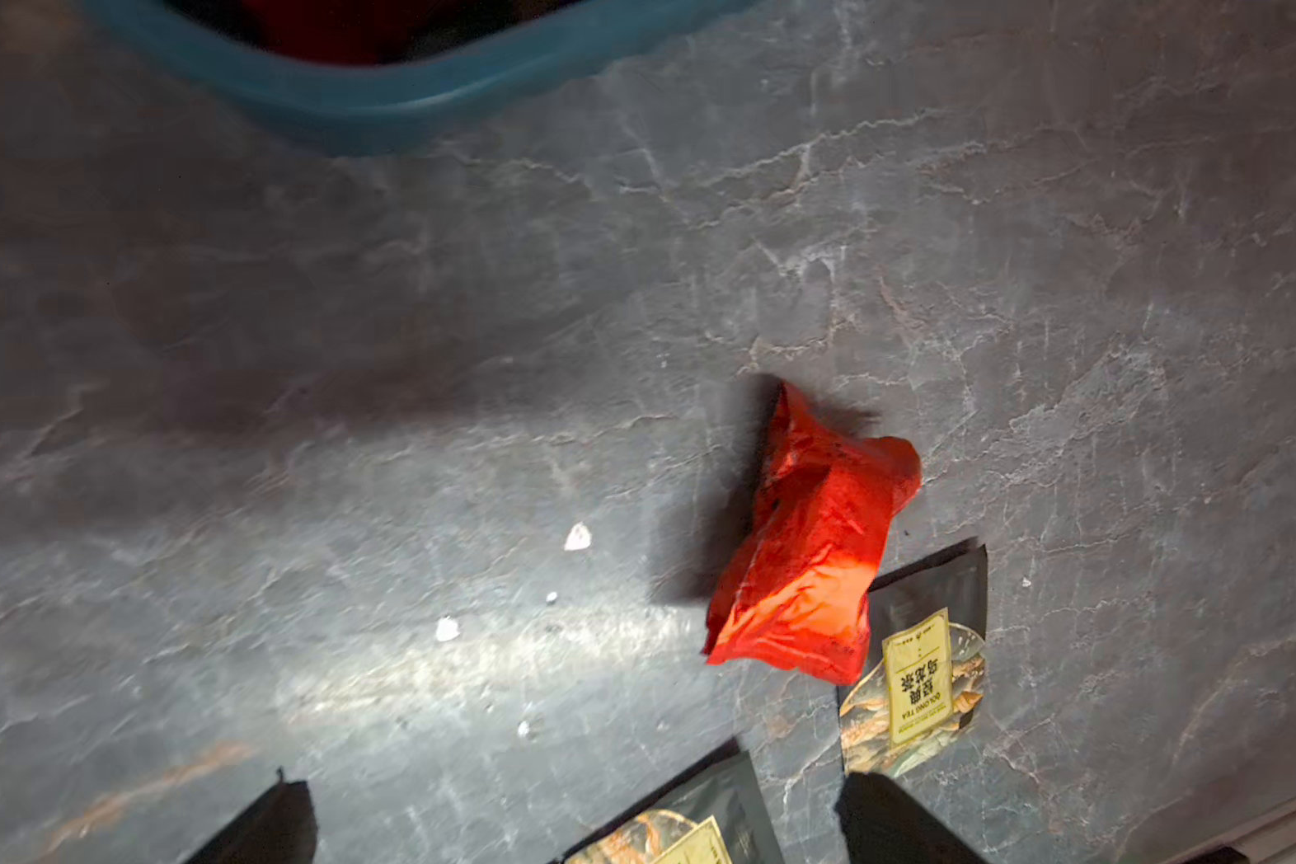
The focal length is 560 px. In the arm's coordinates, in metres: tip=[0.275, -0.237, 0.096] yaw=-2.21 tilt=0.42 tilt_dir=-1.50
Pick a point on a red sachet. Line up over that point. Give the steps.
Red sachet: pixel (786, 616)
Spot straight below the gripper: (493, 608)
Offset right in the picture: about 0.084 m
Offset up in the picture: about -0.001 m
Picture right, in the arm's axes = (cos(yaw), sin(yaw)) = (cos(-2.21), sin(-2.21)) = (-0.597, -0.803)
Picture up, in the arm's axes = (-sin(yaw), cos(yaw)) = (0.803, -0.597)
Move = offset right * picture right + offset up * picture up = 0.084 * (-0.597, -0.803) + (-0.001) * (0.803, -0.597) = (-0.051, -0.067) m
Goal = tip + move = (0.275, -0.237) + (-0.051, -0.067) = (0.224, -0.304) m
Length of the move = sqrt((-0.051)^2 + (-0.067)^2) = 0.084 m
Lined up to begin with (within 0.02 m)? 0.084 >= 0.02, so no
